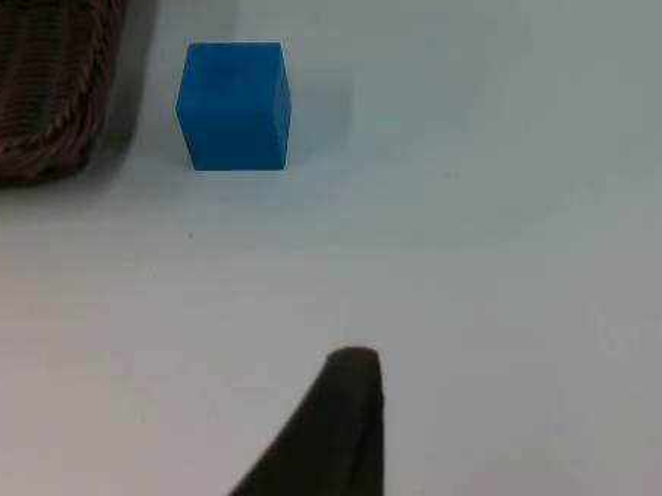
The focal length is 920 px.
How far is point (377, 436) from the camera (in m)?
0.096
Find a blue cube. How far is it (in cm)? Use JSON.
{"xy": [235, 91], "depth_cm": 46.9}
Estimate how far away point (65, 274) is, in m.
0.459
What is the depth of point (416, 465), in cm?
39.5
